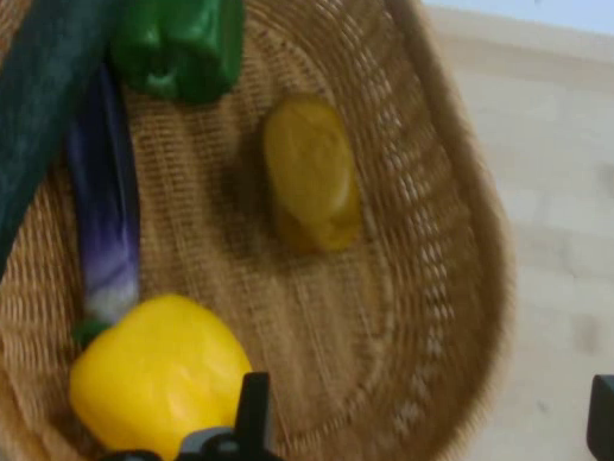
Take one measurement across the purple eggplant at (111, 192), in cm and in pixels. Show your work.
Physical size ≈ 3.2 cm
Endpoints: (75, 197), (137, 190)
Size in pixels = sqrt((137 - 75)^2 + (197 - 190)^2) = 62 px
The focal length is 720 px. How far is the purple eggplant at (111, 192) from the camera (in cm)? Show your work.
Depth = focal length * physical size / size in pixels = 720 * 3.2 / 62 = 37.2 cm
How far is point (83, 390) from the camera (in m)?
0.31
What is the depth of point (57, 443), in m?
0.34
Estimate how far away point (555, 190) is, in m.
0.42
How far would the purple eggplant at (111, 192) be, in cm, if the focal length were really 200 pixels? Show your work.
Depth = focal length * physical size / size in pixels = 200 * 3.2 / 62 = 10.3 cm
